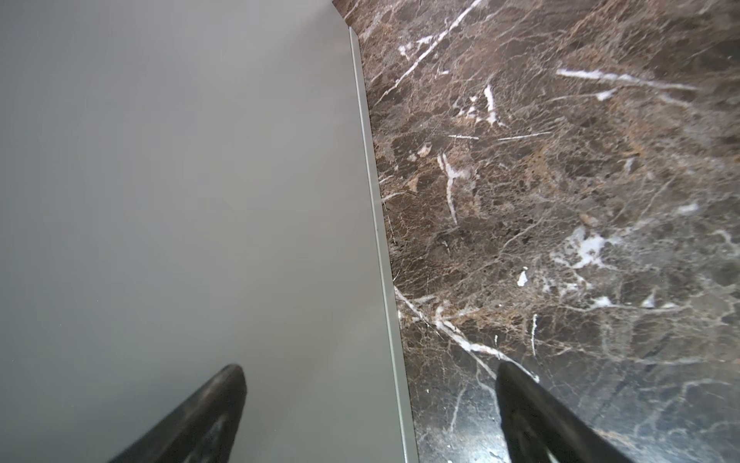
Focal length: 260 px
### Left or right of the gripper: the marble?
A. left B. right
B. right

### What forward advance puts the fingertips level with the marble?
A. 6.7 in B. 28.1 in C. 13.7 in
A. 6.7 in

